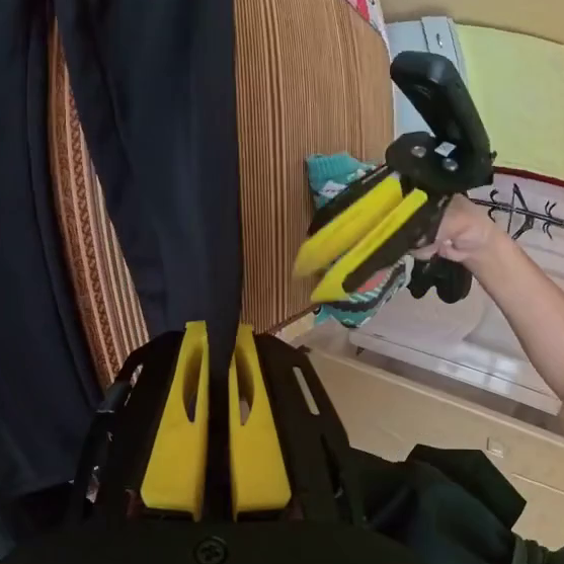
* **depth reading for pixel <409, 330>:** 93.2 inches
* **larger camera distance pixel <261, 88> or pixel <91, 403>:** pixel <261, 88>
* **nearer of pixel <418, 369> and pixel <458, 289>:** pixel <458, 289>
